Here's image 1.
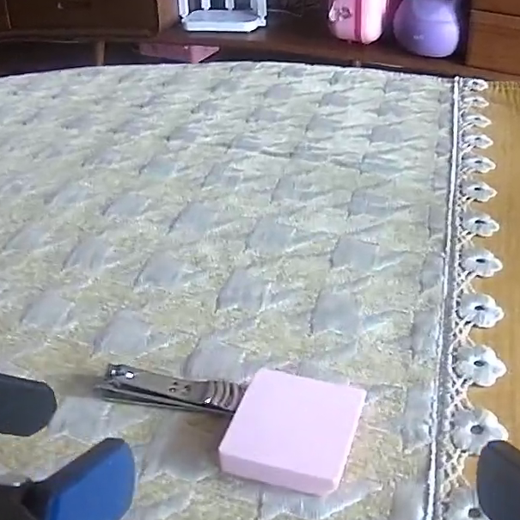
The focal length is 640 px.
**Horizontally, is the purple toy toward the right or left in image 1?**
right

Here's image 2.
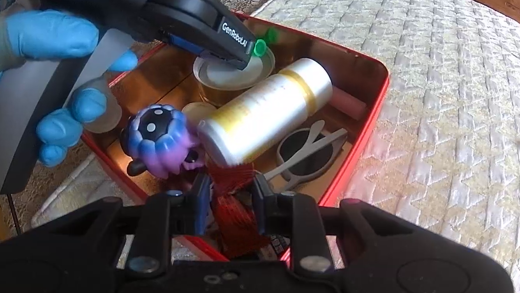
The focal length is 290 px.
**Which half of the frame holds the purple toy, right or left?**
left

